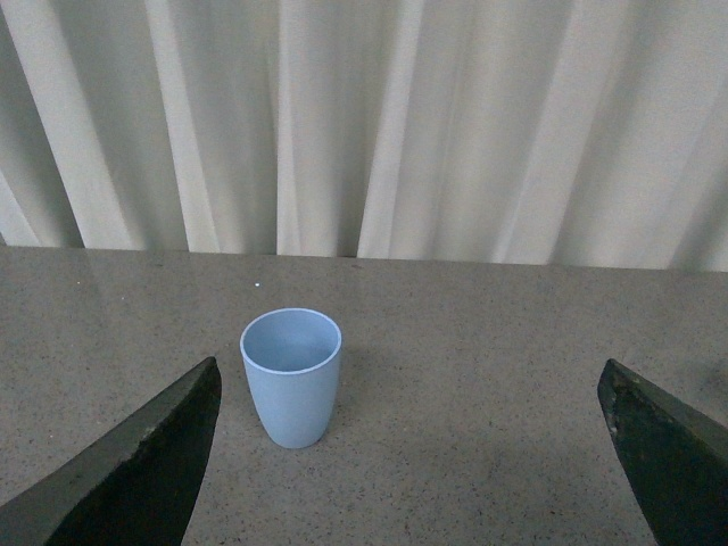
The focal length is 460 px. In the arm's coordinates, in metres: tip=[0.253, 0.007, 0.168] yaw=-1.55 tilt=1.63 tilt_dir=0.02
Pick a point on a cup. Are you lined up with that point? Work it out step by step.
Cup: pixel (292, 381)
Going straight down, the gripper lands: below the image
Offset right in the image ≈ -0.055 m
Offset up in the image ≈ 0.177 m
Image right, in the arm's axes = (cos(yaw), sin(yaw)) = (cos(-1.55), sin(-1.55)) = (0.021, -1.000)
Image up, in the arm's axes = (-sin(yaw), cos(yaw)) = (1.000, 0.021)
Move = offset right × image right + offset up × image up = -0.055 × (0.021, -1.000) + 0.177 × (1.000, 0.021) = (0.176, 0.059) m
Target = tip + move = (0.253, 0.007) + (0.176, 0.059) = (0.429, 0.066) m
Length of the move = √(0.176² + 0.059²) = 0.186 m
Lined up (within 0.02 m)? 0.186 ≥ 0.02, so no
